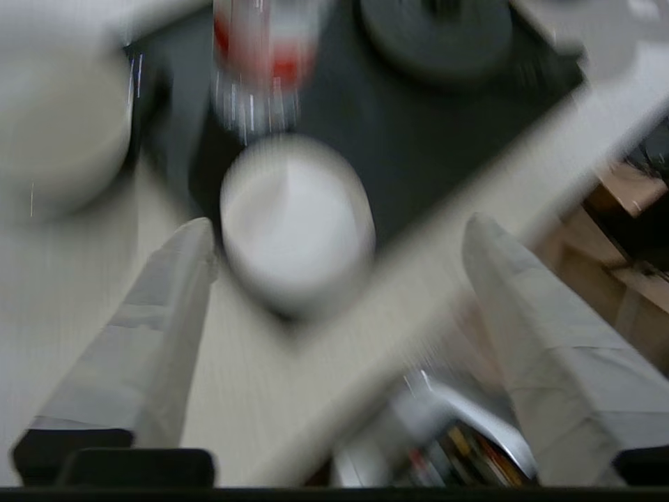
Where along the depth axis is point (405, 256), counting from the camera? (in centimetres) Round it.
35 cm from the camera.

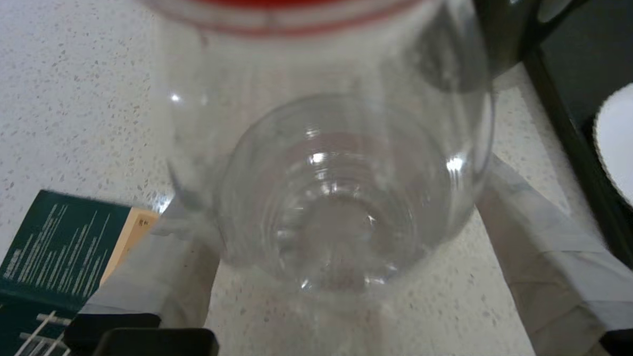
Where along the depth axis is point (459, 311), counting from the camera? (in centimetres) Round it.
19 cm from the camera.

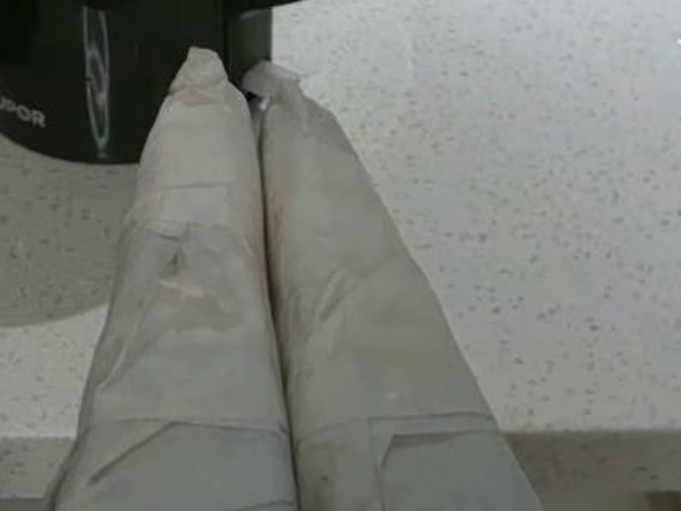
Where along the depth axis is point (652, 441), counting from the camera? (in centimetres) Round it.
37 cm from the camera.

